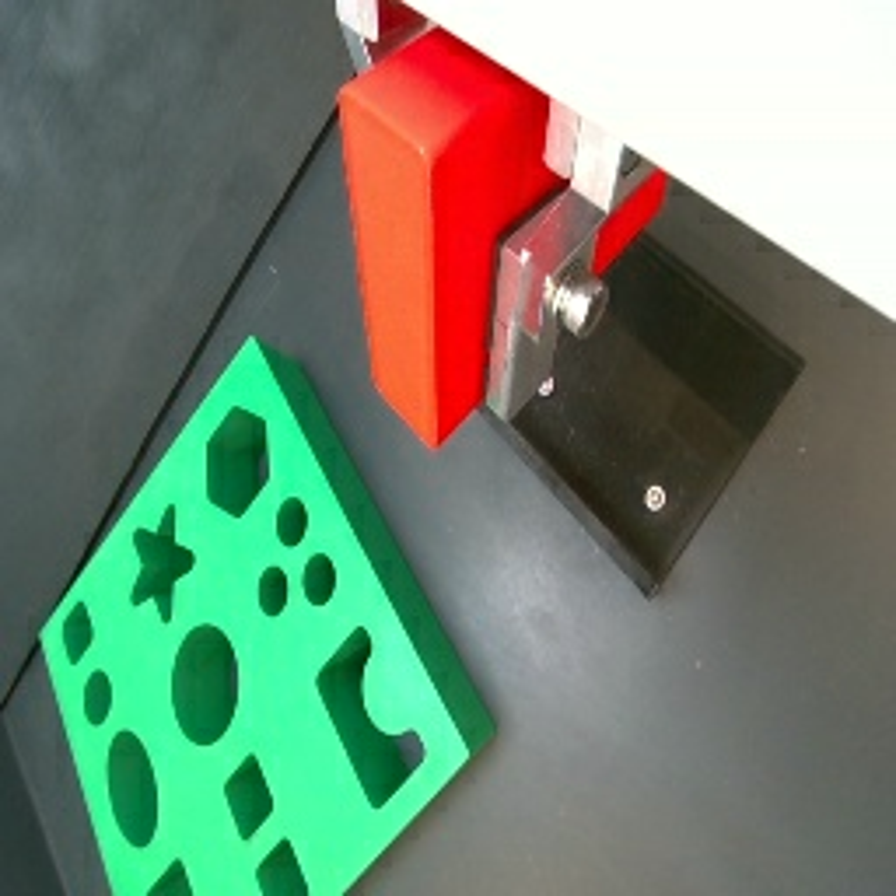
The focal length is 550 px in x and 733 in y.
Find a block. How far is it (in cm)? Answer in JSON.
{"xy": [257, 687], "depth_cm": 31.2}
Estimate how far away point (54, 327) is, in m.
0.390
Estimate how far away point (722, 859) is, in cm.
26.1
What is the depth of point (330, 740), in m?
0.291
